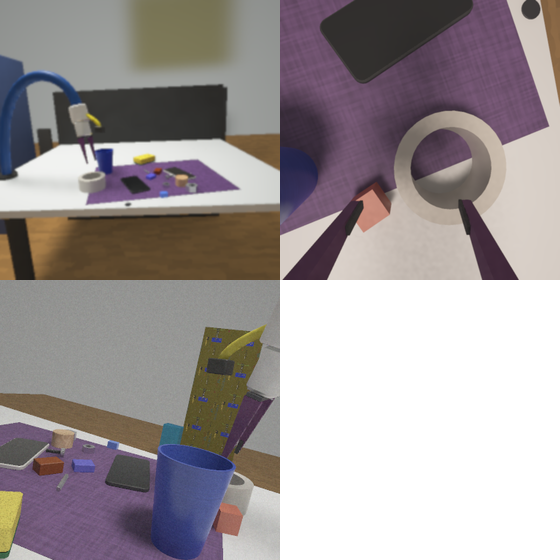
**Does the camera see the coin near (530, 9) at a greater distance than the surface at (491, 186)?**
Yes.

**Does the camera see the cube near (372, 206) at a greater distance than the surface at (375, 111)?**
No.

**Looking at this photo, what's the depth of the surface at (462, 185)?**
Roughly 218 mm.

